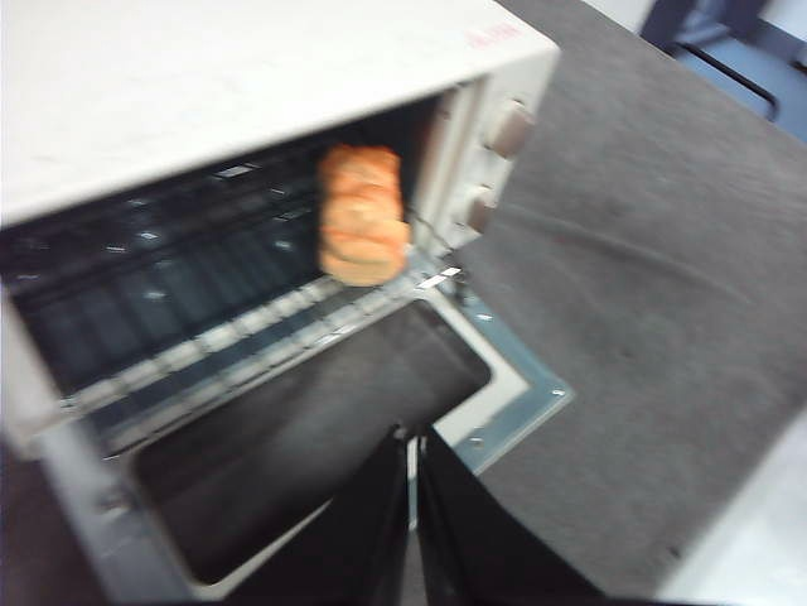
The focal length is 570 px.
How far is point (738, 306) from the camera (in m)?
0.56
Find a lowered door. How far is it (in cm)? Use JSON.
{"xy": [314, 441], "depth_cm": 38.7}
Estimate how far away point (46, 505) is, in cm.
33.2
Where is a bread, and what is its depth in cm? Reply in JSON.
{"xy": [361, 212], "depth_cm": 36.1}
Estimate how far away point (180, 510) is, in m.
0.34
